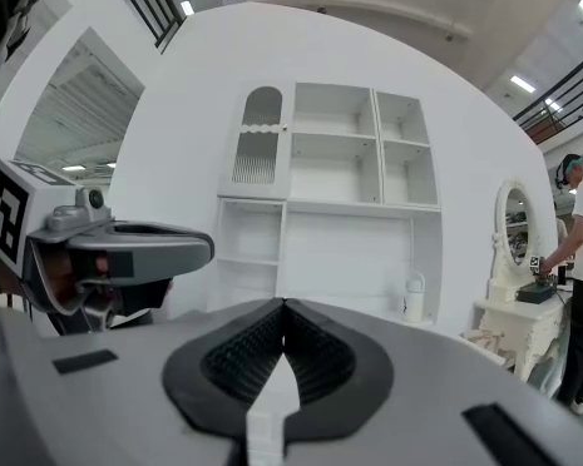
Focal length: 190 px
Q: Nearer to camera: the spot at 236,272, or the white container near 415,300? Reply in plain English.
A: Should be the white container near 415,300.
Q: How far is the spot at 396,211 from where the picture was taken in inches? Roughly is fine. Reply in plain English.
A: 31 inches, roughly.
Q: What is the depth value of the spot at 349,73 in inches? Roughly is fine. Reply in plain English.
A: Its depth is about 42 inches.
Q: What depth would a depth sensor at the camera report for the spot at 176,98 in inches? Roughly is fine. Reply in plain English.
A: I'd estimate 44 inches.
